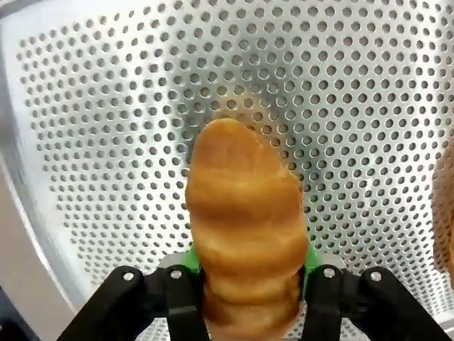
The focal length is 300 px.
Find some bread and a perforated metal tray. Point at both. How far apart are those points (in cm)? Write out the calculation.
Bread: at (244, 198), depth ≈ 10.3 cm
Perforated metal tray: at (368, 58), depth ≈ 13.6 cm
Gap in the image plane ≈ 8.5 cm
Depth gap = 13.6 − 10.3 = 3.3 cm
Distance = √(gap in the image plane² + depth gap²) = √(8.5² + 3.3²) = 9.1 cm
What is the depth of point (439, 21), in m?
0.125
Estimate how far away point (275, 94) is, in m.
0.141
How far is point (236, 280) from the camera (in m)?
0.101
